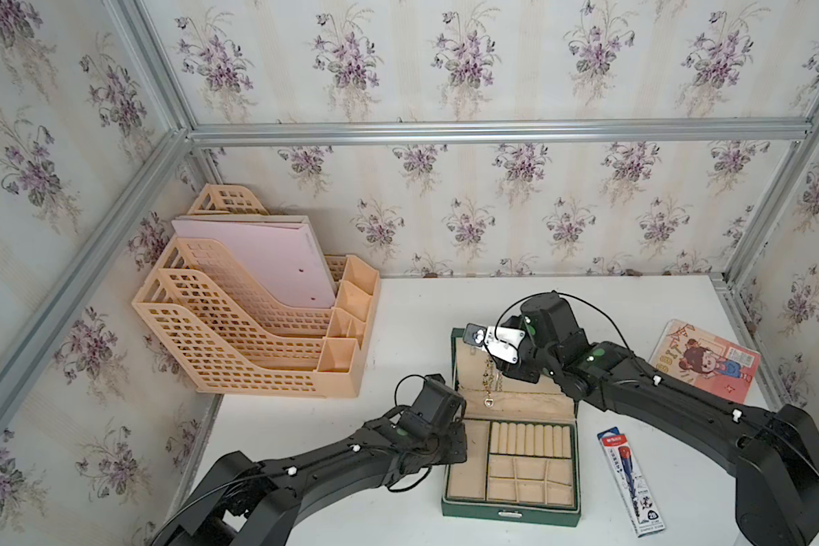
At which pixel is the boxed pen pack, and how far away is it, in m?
(646, 518), 0.850 m
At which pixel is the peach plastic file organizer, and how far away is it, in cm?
(205, 310), 95.3 cm
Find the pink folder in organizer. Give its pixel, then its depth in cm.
(289, 268), 97.0 cm
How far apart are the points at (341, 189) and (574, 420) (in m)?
0.692
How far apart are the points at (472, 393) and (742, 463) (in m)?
0.527
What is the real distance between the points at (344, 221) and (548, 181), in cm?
47.3
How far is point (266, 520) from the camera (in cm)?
44.0
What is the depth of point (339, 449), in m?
0.565
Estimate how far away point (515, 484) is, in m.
0.842
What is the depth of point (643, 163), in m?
1.064
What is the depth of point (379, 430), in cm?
64.6
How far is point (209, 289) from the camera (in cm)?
89.3
